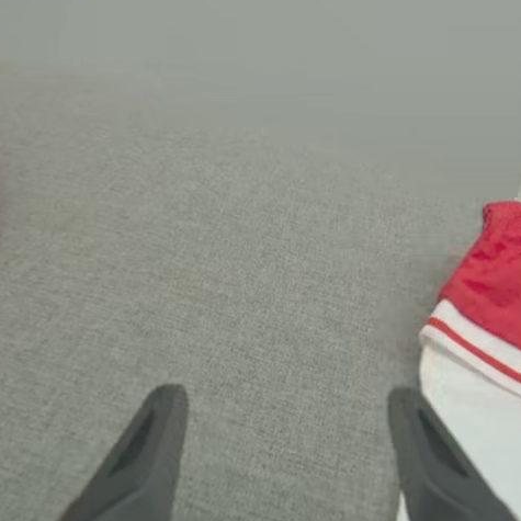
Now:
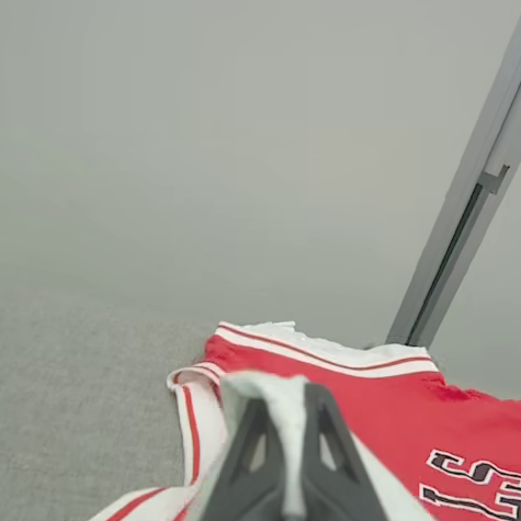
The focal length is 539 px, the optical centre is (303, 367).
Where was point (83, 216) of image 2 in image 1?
[282, 68]
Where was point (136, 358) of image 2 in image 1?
[374, 189]
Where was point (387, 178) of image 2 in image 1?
out of view
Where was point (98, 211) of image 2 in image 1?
[298, 62]
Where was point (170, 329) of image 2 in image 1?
[402, 168]
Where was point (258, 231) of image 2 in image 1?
[467, 91]
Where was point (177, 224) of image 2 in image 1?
[379, 79]
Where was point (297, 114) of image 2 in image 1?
out of view
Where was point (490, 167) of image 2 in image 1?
out of view
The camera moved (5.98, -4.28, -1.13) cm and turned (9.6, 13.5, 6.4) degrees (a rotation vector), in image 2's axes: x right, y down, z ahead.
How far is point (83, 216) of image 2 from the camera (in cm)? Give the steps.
Same point in image 1: (282, 68)
Lens distortion: small
Corrected for the turn = (282, 68) rotated by (-9.6, -13.5, -6.4) degrees = (130, 178)
Disparity in x = 130 - 83 = 47 px
Pixels from centre = 130 - 303 = -173 px
Depth = (focal length * move right - pixels from centre * move ahead) / disparity = (539 * 5.98 - (-173) * (-1.13)) / 47 = (3223.22 - 195.49) / 47 = 3027.73 / 47 = 64.4 cm
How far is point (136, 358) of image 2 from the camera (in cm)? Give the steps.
Same point in image 1: (374, 189)
Lens distortion: small
Corrected for the turn = (374, 189) rotated by (-9.6, -13.5, -6.4) degrees = (231, 285)
Disparity in x = 231 - 136 = 95 px
Pixels from centre = 231 - 303 = -72 px
Depth = (focal length * move right - pixels from centre * move ahead) / disparity = (539 * 5.98 - (-72) * (-1.13)) / 95 = (3223.22 - 81.36) / 95 = 3141.86 / 95 = 33.1 cm
